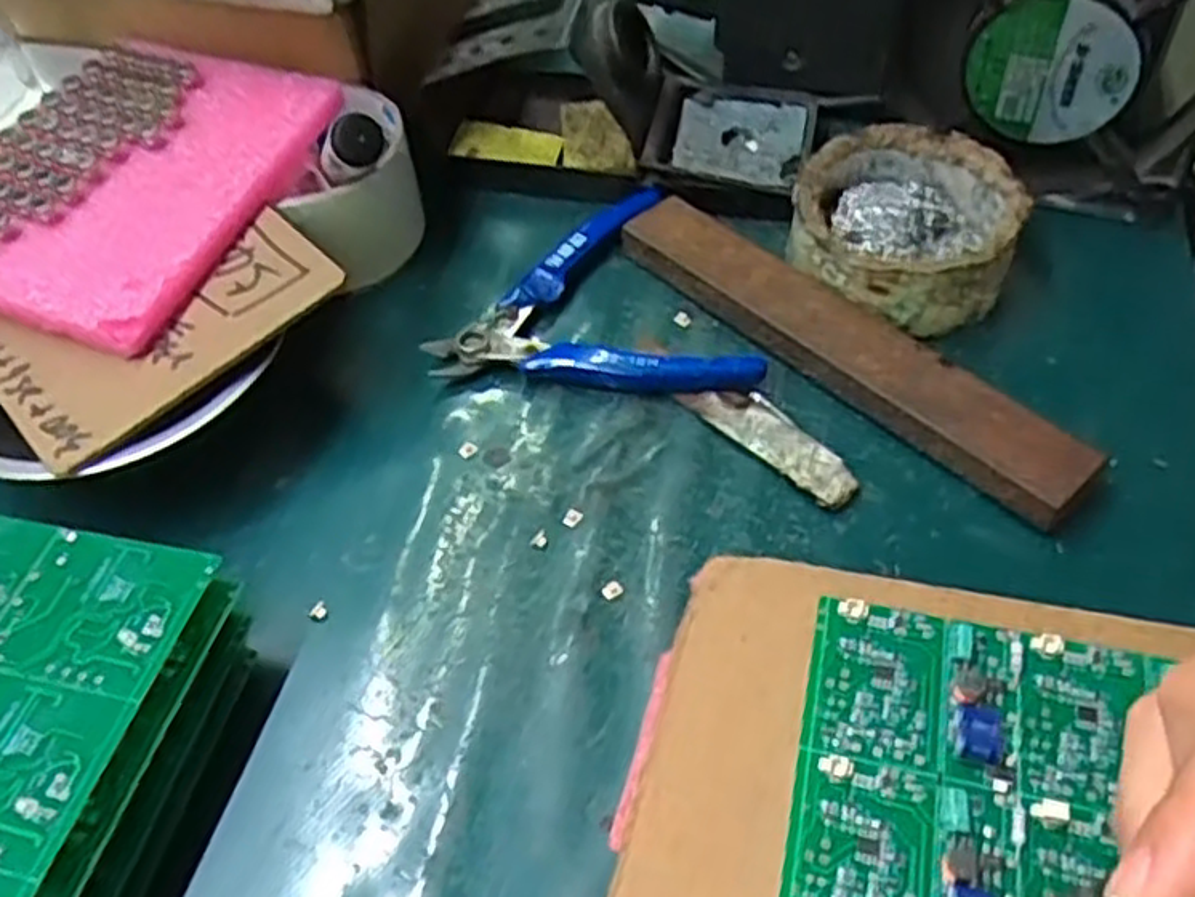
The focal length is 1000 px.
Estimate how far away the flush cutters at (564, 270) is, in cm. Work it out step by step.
Opposite edges: (430, 355), (762, 357)
True size ≈ 13.1 cm
Size in the image = √((762 − 430)² + (357 − 355)²) = 332 px
Depth = focal length × true size ÷ size in the image = 1000 × 13.1 ÷ 332 = 39.5 cm
